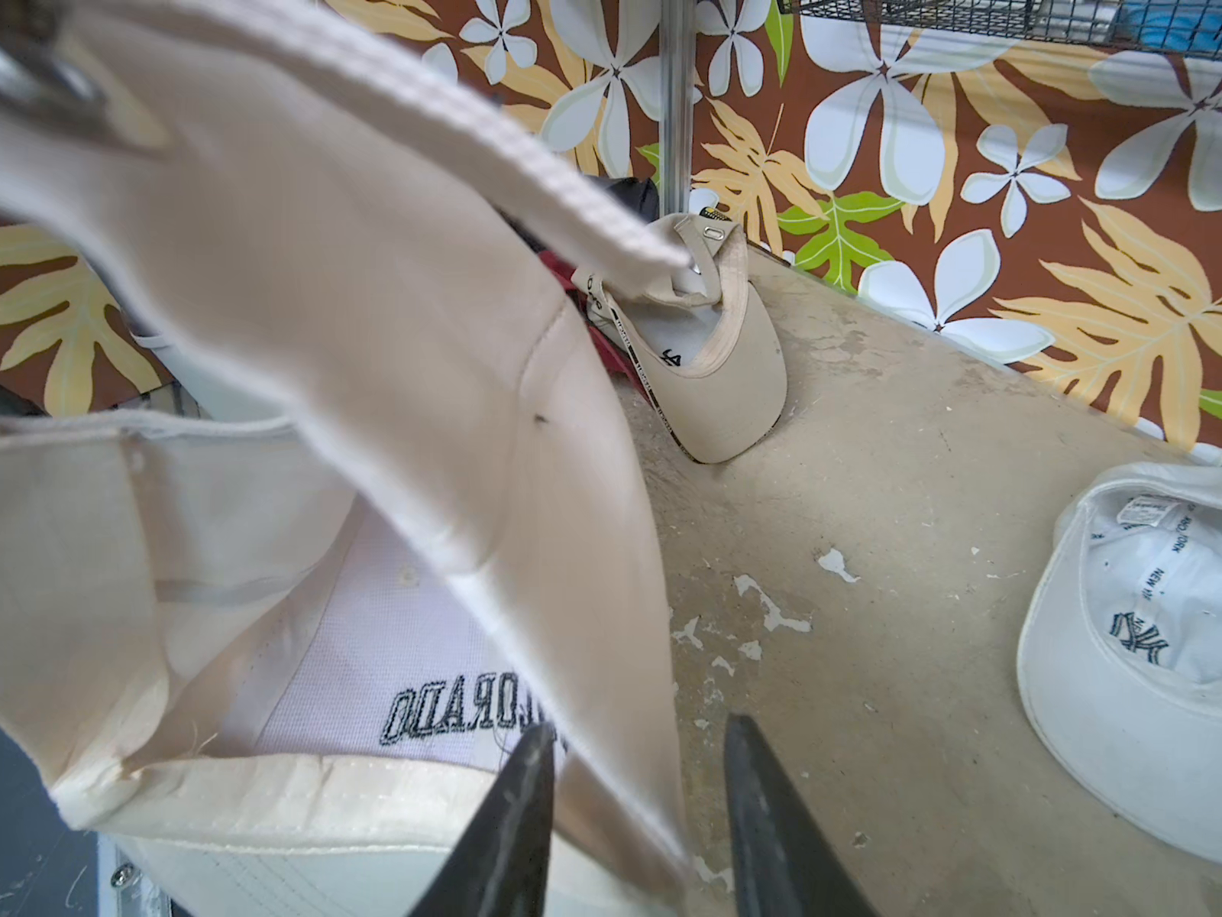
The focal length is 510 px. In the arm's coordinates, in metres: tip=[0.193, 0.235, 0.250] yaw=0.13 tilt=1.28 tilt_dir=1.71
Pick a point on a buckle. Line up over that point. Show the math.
Buckle: pixel (33, 72)
Going straight down, the gripper lands: below the image
Offset right in the image ≈ -0.053 m
Offset up in the image ≈ 0.021 m
Image right, in the arm's axes = (cos(yaw), sin(yaw)) = (cos(0.13), sin(0.13)) = (0.992, 0.130)
Image up, in the arm's axes = (-sin(yaw), cos(yaw)) = (-0.130, 0.992)
Move = offset right · image right + offset up · image up = -0.053 · (0.992, 0.130) + 0.021 · (-0.130, 0.992) = (-0.055, 0.014) m
Target = tip + move = (0.193, 0.235) + (-0.055, 0.014) = (0.138, 0.249) m
Length of the move = √((-0.055)² + 0.014²) = 0.057 m
Already lined up (within 0.02 m)? 0.057 ≥ 0.02, so no
